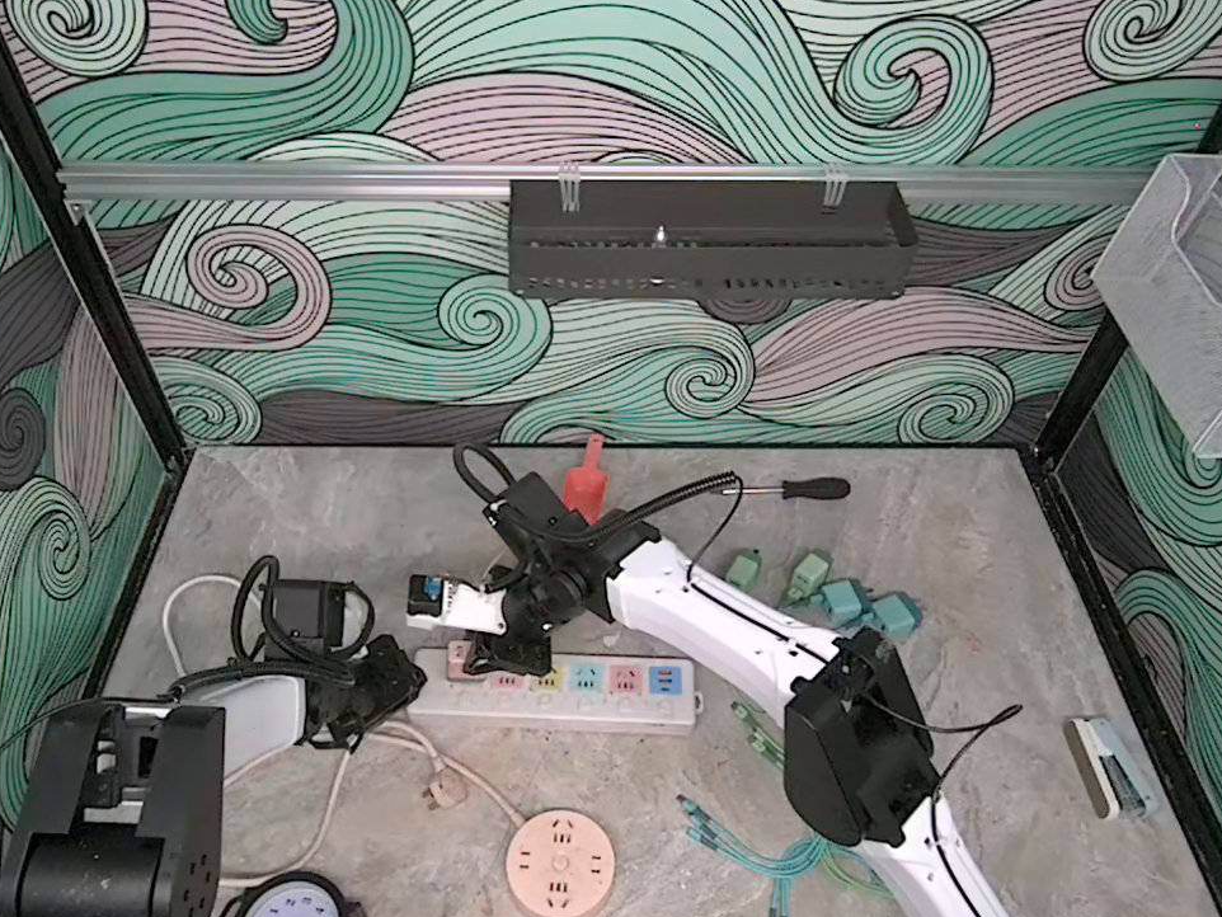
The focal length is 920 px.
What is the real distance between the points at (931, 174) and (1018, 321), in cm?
25.5
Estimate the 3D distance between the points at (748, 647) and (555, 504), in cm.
23.4
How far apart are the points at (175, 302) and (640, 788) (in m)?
0.780
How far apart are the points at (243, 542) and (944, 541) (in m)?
0.866
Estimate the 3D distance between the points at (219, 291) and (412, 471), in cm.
31.7
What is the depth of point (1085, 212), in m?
1.020
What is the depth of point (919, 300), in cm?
110.5
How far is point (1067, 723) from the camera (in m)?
0.965
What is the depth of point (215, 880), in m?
0.515
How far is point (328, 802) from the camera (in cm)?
91.7
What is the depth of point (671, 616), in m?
0.682
